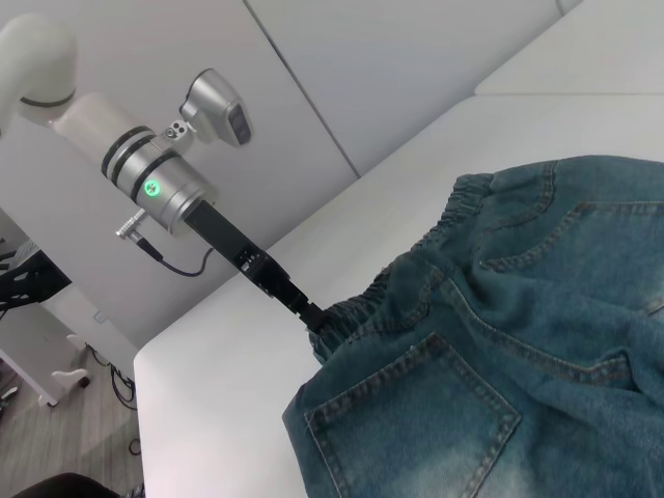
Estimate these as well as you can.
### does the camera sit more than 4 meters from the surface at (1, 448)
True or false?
false

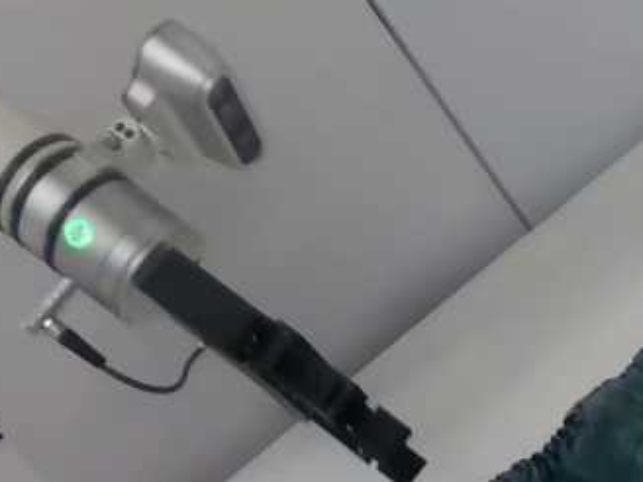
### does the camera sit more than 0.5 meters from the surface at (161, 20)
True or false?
true

